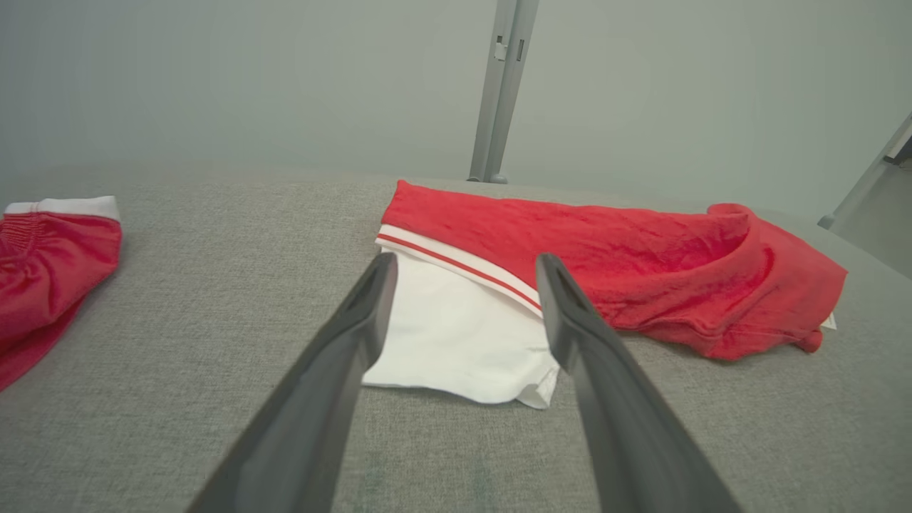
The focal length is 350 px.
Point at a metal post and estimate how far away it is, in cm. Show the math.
Location: (499, 86)
Edge pixels: (484, 86), (518, 92)
Apparent size = sqrt((518 - 484)^2 + (92 - 86)^2) = 35 px
Real size ≈ 6.7 cm
Distance from the camera = focal length * real size / apparent size = 350 * 6.7 / 35 = 67.0 cm
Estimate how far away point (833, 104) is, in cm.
74.5
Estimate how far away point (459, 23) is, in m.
0.581
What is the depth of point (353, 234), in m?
0.287
